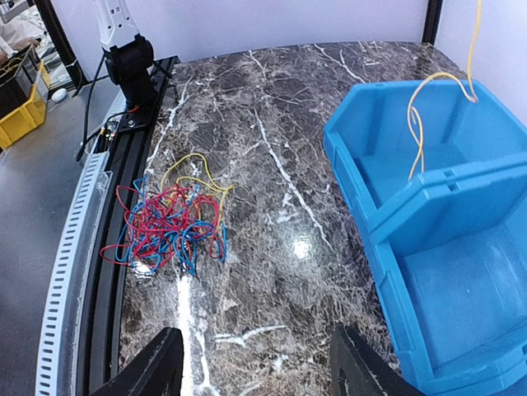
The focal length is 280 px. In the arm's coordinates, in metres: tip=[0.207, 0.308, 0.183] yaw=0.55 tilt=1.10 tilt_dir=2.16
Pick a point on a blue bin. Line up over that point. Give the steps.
Blue bin: at (443, 234)
Where the gripper would land: (273, 368)
Offset right in the picture ≈ 0.187 m
Offset up in the picture ≈ 0.106 m
Picture right, in the arm's axes = (cos(yaw), sin(yaw)) = (cos(0.55), sin(0.55)) = (0.853, 0.523)
Picture up, in the arm's axes = (-sin(yaw), cos(yaw)) = (-0.523, 0.853)
Move = offset right × picture right + offset up × picture up = 0.187 × (0.853, 0.523) + 0.106 × (-0.523, 0.853) = (0.104, 0.188) m
New position = tip + move = (0.207, 0.308) + (0.104, 0.188) = (0.311, 0.496) m
Distance to move = √(0.104² + 0.188²) = 0.215 m
Lined up before the move (within 0.02 m)? 0.215 ≥ 0.02, so no
